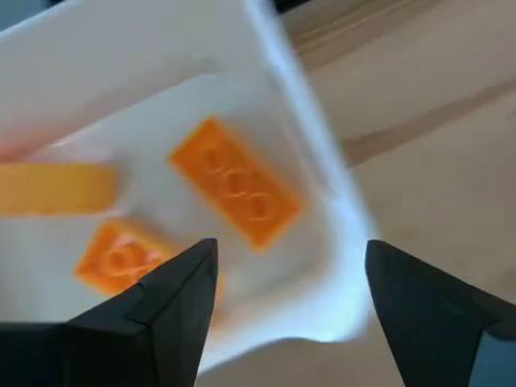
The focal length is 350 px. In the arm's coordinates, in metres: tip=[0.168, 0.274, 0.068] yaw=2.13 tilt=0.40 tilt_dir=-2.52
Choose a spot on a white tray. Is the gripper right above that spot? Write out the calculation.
White tray: pixel (299, 140)
Going straight down, the gripper lands at: (290, 240)
Gap right in the picture ≈ 0.006 m
Gap up in the picture ≈ 0.054 m
Picture right, in the arm's axes = (cos(yaw), sin(yaw)) = (cos(2.13), sin(2.13)) = (-0.531, 0.848)
Picture up, in the arm's axes = (-sin(yaw), cos(yaw)) = (-0.848, -0.531)
Move = gap right * picture right + gap up * picture up = 0.006 * (-0.531, 0.848) + 0.054 * (-0.848, -0.531) = (-0.049, -0.024) m
Target = tip + move = (0.168, 0.274) + (-0.049, -0.024) = (0.119, 0.250) m
Length of the move = sqrt((-0.049)^2 + (-0.024)^2) = 0.055 m
Lined up (within 0.02 m)? 0.055 >= 0.02, so no
